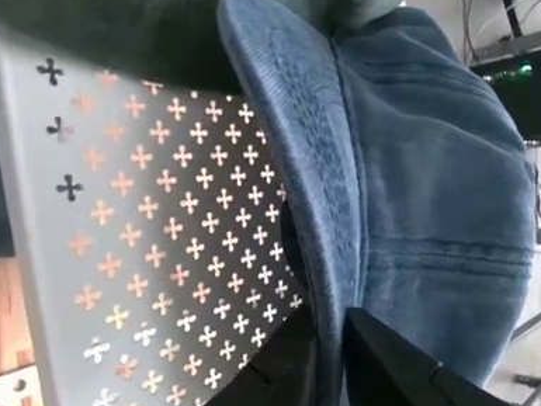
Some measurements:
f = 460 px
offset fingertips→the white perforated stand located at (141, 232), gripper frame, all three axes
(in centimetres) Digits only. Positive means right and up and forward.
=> (-5.4, +1.3, +2.9)
